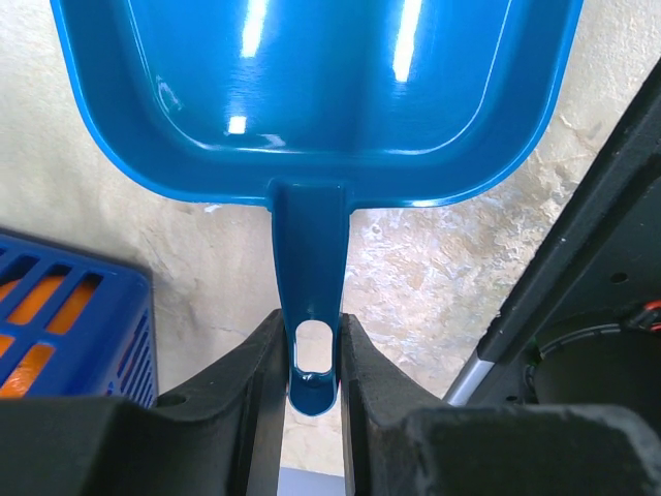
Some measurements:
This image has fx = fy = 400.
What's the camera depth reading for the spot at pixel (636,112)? 13.1 centimeters.
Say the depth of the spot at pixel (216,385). 7.8 centimeters.
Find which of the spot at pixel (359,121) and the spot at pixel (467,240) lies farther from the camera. The spot at pixel (467,240).
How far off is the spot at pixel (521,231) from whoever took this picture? 16.9 centimeters.
